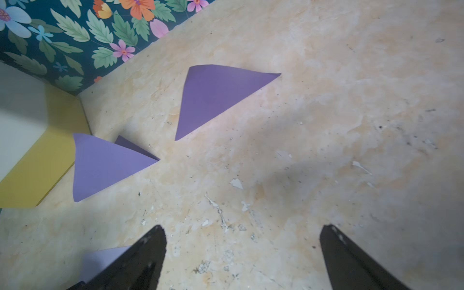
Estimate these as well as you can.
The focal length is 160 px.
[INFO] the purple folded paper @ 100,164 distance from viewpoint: 28.2 cm.
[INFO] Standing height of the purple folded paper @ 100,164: 7.4 cm.
